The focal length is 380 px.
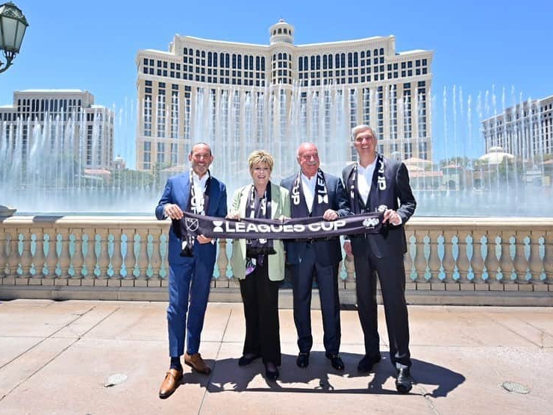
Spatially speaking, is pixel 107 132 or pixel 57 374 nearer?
pixel 57 374

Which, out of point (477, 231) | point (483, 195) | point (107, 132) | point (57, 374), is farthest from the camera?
point (107, 132)

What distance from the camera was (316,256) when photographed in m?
3.41

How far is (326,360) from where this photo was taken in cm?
348

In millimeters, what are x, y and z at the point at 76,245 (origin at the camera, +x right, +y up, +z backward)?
(-2886, -542, -5487)

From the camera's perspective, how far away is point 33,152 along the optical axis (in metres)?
28.9

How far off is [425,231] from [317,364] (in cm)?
273

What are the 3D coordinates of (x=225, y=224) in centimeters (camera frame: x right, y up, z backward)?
(-44, -14, -321)

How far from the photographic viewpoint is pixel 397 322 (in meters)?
3.14

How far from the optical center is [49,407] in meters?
2.64

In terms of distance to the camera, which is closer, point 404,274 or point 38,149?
point 404,274

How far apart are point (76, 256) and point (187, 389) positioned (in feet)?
11.3

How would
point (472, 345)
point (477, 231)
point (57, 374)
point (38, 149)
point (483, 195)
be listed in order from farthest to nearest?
point (38, 149) → point (483, 195) → point (477, 231) → point (472, 345) → point (57, 374)

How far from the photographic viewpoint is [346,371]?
325 cm

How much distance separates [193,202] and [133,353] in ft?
5.13

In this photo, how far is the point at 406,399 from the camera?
2.79 meters

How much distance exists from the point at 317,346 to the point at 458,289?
2.54 metres

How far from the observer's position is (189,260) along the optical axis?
126 inches

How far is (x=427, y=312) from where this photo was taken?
495 centimetres

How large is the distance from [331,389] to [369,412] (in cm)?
39

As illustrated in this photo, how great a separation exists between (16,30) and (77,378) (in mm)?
5281

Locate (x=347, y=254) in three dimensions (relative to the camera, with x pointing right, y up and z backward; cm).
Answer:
(68, -45, -363)

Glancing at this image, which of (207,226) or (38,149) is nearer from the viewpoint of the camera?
(207,226)
